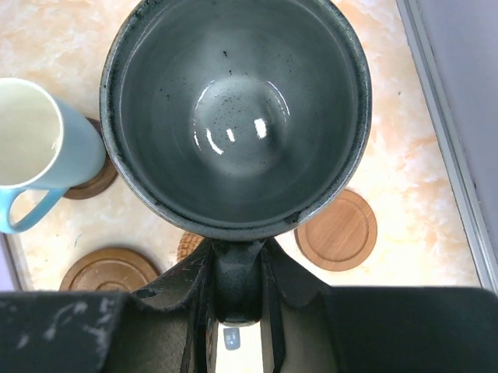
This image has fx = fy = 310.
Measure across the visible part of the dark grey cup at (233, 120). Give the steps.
Real size ≈ 7.9 cm
Edges: (101, 120), (369, 120)
Size in pixels = 369 − 101 = 268 px
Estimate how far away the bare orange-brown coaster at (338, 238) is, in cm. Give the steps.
Real size ≈ 8.7 cm
Edges: (310, 260), (372, 210)
Size in pixels = √((372 − 310)² + (260 − 210)²) = 80 px
Depth = focal length × real size ÷ size in pixels = 310 × 8.7 ÷ 80 = 33.7 cm
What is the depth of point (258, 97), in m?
0.117
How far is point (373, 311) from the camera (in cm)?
3.3
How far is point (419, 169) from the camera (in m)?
0.345
